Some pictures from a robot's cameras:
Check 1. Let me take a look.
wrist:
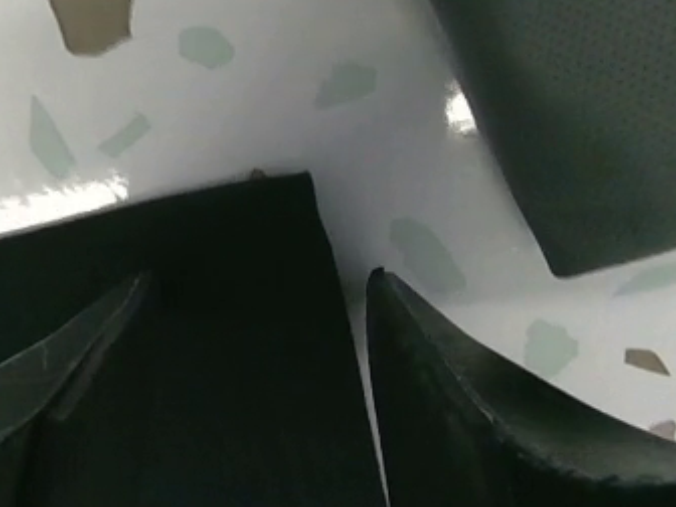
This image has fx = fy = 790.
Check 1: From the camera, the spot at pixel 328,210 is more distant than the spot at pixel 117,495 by 0.036 m.
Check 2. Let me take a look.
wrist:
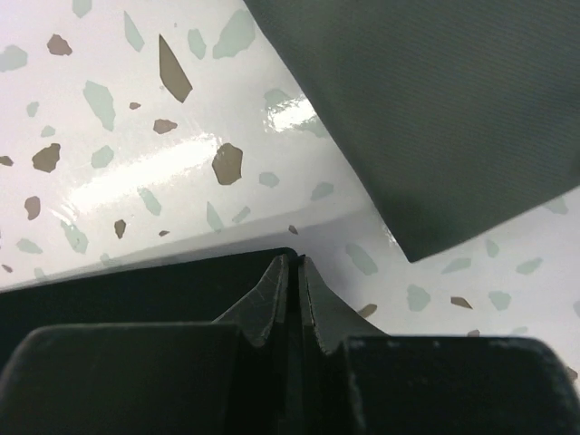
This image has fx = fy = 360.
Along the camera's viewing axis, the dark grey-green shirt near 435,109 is 0.121 m out.
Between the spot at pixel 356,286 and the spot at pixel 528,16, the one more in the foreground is the spot at pixel 528,16.
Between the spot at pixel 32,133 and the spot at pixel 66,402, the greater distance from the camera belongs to the spot at pixel 32,133.
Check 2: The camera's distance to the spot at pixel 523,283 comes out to 0.159 m.
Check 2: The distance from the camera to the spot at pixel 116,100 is 0.157 m.
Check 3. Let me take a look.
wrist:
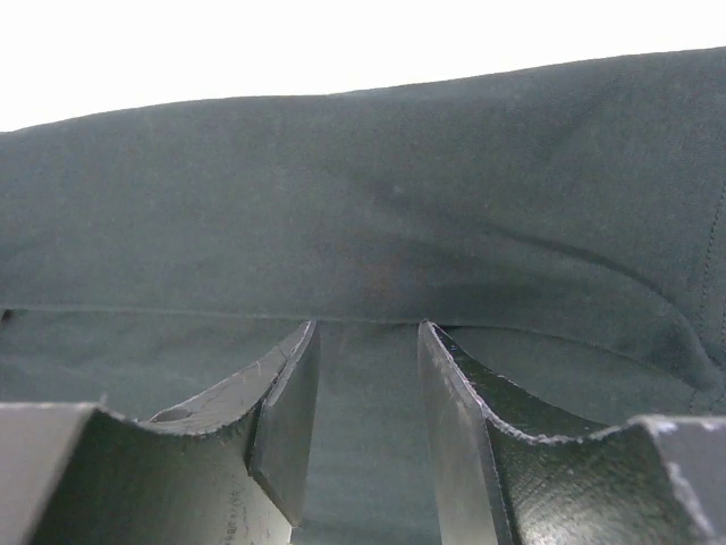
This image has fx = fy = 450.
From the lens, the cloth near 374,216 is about 0.176 m away.
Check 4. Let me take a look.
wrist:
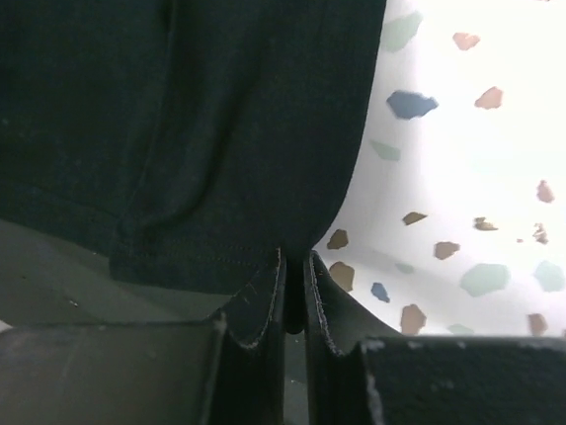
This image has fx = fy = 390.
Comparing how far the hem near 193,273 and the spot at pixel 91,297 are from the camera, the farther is the spot at pixel 91,297.
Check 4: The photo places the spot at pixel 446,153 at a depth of 0.158 m.
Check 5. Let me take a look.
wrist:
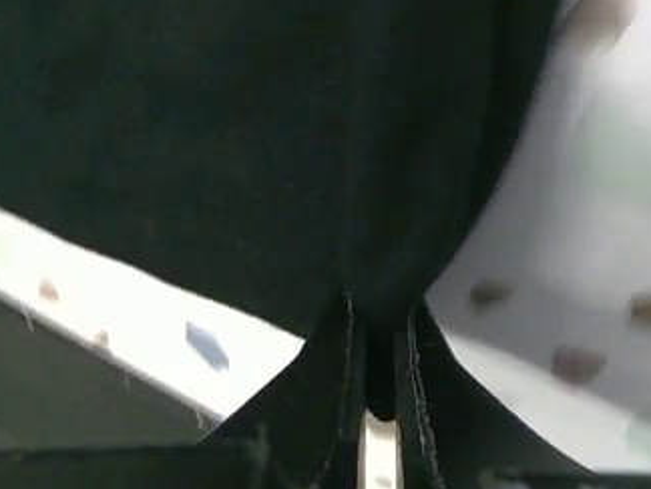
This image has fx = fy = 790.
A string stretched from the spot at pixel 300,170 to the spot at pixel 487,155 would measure 0.038 m.
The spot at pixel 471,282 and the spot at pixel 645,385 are 0.036 m apart.
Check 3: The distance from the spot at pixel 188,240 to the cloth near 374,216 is 0.095 m.
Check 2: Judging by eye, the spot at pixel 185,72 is 0.149 m from the camera.
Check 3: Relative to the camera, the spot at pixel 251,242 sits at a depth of 0.199 m.
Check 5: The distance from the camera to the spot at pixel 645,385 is 0.138 m.
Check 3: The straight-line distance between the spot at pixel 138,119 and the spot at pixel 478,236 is 0.154 m.
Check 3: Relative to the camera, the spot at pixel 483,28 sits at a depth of 0.145 m.
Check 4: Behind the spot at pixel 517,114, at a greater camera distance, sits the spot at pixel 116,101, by 0.047 m.
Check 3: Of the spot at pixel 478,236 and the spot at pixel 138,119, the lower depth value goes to the spot at pixel 478,236.
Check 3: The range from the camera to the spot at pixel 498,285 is 0.166 m.
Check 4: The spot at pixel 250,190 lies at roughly 0.176 m from the camera.
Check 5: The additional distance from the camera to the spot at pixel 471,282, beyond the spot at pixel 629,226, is 0.024 m.
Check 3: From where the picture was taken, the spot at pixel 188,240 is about 0.211 m away.
